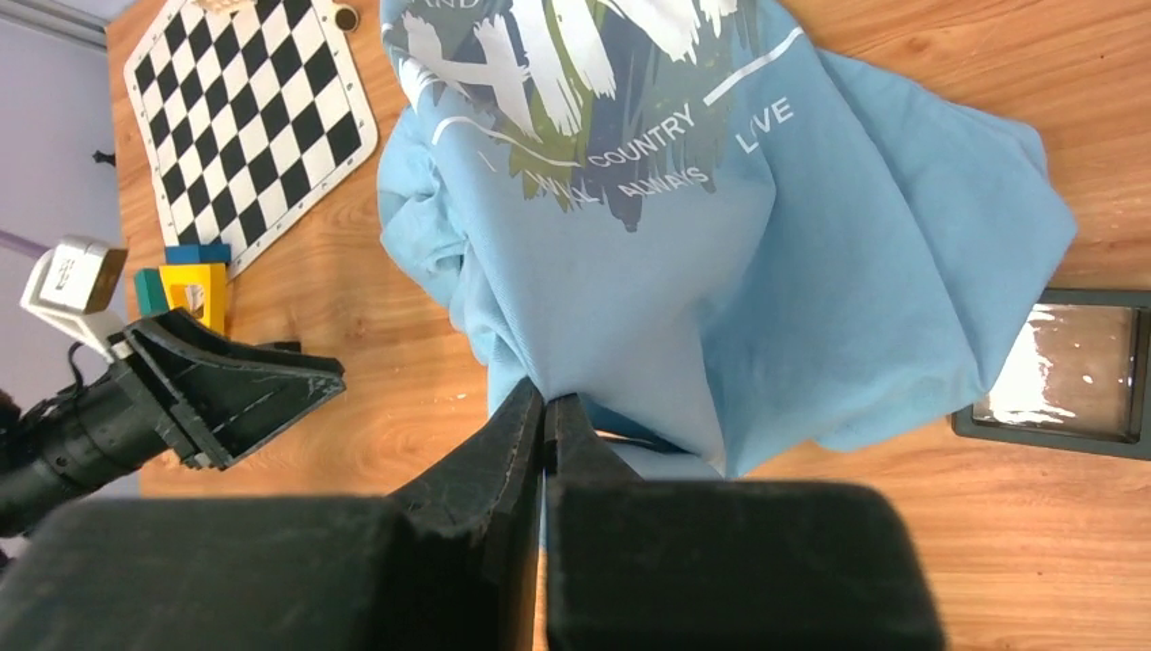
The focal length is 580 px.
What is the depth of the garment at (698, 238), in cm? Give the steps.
Real size: about 36.0 cm
Endpoints: (383, 238), (1070, 238)
Size in the image = 1070 - 383 = 687 px
Depth = focal length * real size / size in the image = 580 * 36.0 / 687 = 30.4 cm
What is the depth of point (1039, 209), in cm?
24.1
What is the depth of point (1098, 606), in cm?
25.6
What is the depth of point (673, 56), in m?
0.289
